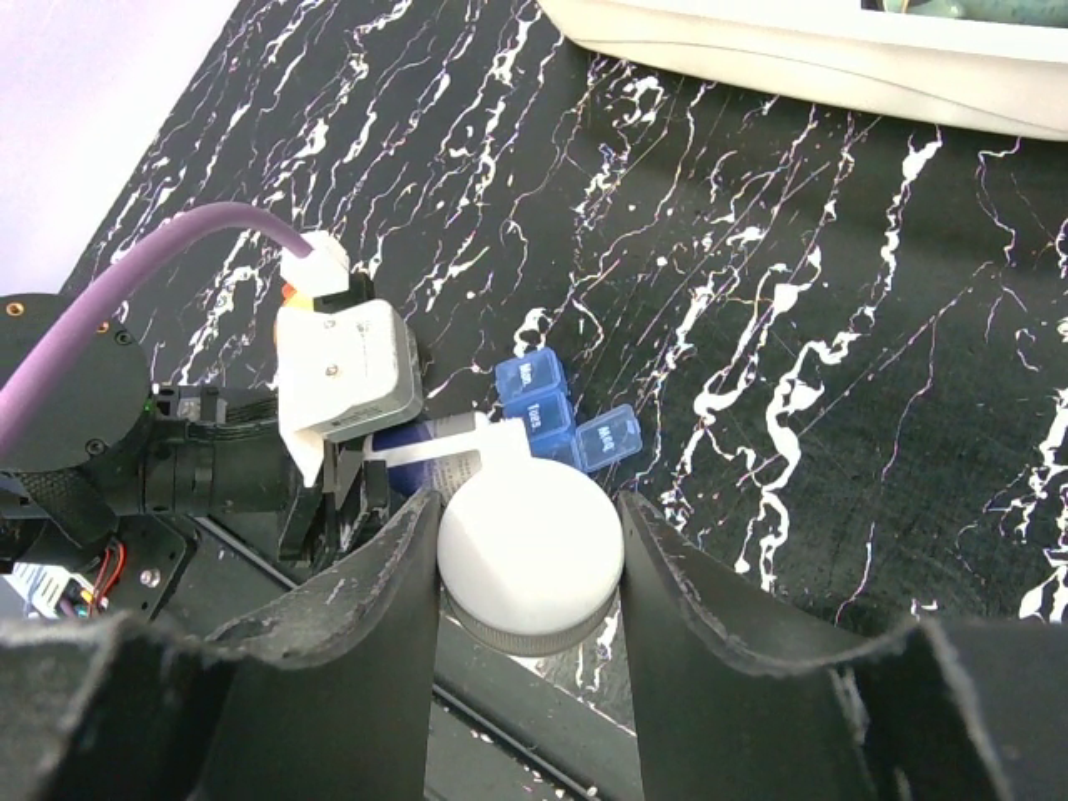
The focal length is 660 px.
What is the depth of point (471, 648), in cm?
39.2
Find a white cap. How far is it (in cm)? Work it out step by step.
Location: (531, 533)
Opposite edges: (531, 459), (531, 656)
Size in the image = 656 - 459 = 197 px
Actual size ≈ 4.0 cm
Distance from the camera = focal length * actual size / size in the image = 660 * 4.0 / 197 = 13.4 cm
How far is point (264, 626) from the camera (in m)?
0.080
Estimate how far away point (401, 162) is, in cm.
53.2
